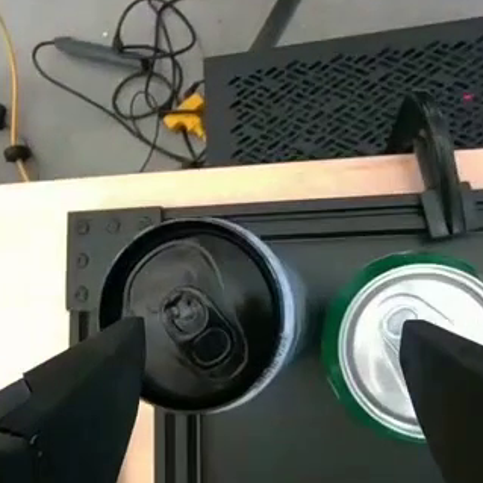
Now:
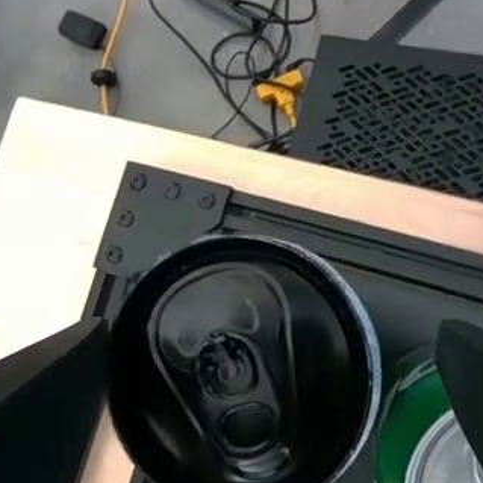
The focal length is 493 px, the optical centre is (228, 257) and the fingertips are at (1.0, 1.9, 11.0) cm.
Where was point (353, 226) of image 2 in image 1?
[268, 206]
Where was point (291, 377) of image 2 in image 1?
[235, 304]
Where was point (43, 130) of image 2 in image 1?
out of view
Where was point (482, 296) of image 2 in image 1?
[382, 228]
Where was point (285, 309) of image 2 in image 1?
[212, 262]
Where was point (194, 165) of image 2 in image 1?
[125, 199]
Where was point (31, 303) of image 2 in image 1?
[23, 361]
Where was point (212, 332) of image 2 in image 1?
[169, 292]
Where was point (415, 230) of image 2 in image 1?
[317, 194]
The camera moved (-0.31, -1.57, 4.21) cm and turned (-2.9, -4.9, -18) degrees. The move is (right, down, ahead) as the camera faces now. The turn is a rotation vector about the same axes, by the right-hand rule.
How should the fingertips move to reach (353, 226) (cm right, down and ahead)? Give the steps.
Same point in image 1: (268, 206)
Lens distortion: small
With the camera's turn undone = (268, 206) rotated by (2.9, 4.9, 18) degrees = (329, 202)
Shift in x = 329 - 353 = -24 px
Pixels from centre = 329 - 228 = 101 px
Depth = (focal length * move right - pixels from centre * move ahead) / shift = (493 * (-0.31) - 101 * 4.21) / (-24) = (-152.83 - 425.21) / (-24) = -578.04 / (-24) = 24.1 cm
Right of the camera = (x - centre x) * depth / focal length = (353 - 228) * 24.1 / 493 = 6.1 cm
Down from the camera = (y - centre y) * depth / focal length = (226 - 257) * 24.1 / 493 = -1.5 cm
Offset = (right, down, depth) - fingertips = (6.1, -1.5, 24.1) - (1.0, 1.9, 11.0) = (5.1, -3.4, 13.1) cm
Between the fingers? no
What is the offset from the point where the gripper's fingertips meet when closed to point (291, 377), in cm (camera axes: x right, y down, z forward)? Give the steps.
Same point in image 1: (235, 304)
Lens distortion: small
With the camera's turn undone = (235, 304) rotated by (2.9, 4.9, 18) degrees = (266, 286)
Shift in y = 286 - 377 = -91 px
Pixels from centre = 286 - 257 = 29 px
Depth = (focal length * move down - pixels from centre * move ahead) / shift = (493 * (-1.57) - 29 * 4.21) / (-91) = (-774.01 - 122.09) / (-91) = -896.1 / (-91) = 9.8 cm
Right of the camera = (x - centre x) * depth / focal length = (291 - 228) * 9.8 / 493 = 1.3 cm
Down from the camera = (y - centre y) * depth / focal length = (377 - 257) * 9.8 / 493 = 2.4 cm
Offset = (right, down, depth) - fingertips = (1.3, 2.4, 9.8) - (1.0, 1.9, 11.0) = (0.3, 0.5, -1.2) cm
Between the fingers? yes
